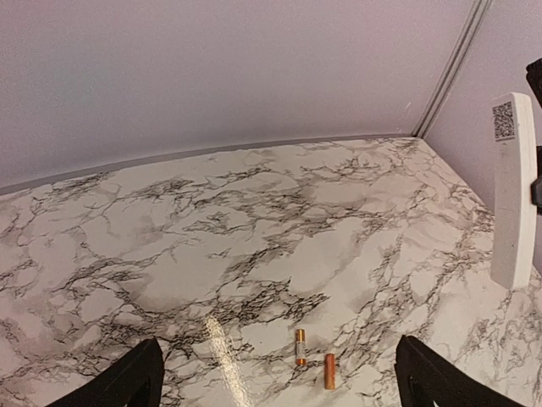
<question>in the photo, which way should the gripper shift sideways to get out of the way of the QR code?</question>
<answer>Left</answer>
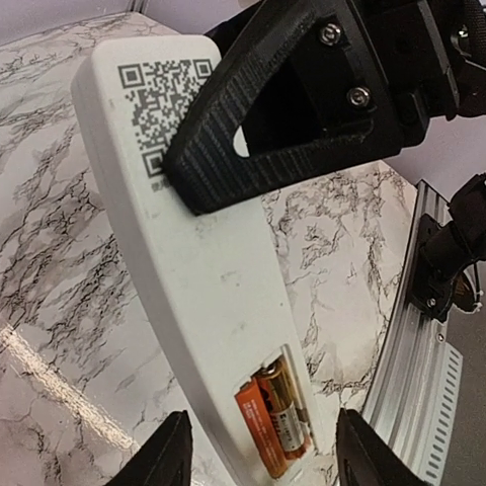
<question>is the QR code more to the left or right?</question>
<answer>Left</answer>
